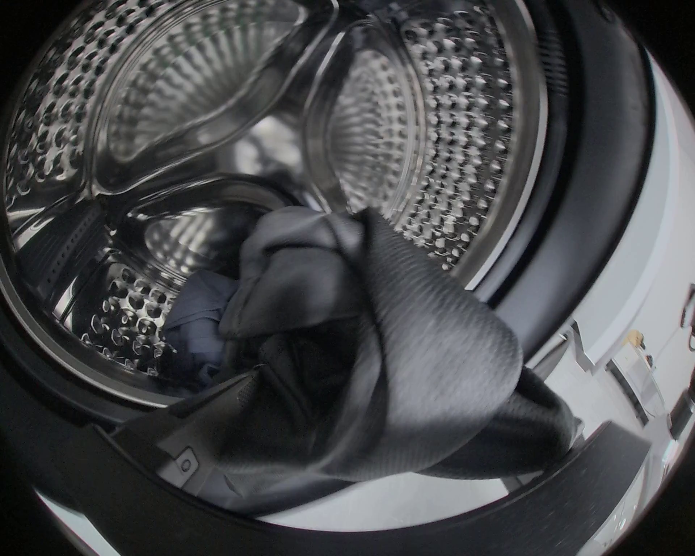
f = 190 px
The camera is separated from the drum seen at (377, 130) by 24.8 cm.
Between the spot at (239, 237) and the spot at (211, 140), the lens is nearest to the spot at (211, 140).
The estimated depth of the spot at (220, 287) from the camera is 16.4 cm.
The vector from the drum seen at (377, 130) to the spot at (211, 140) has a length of 23.4 cm.
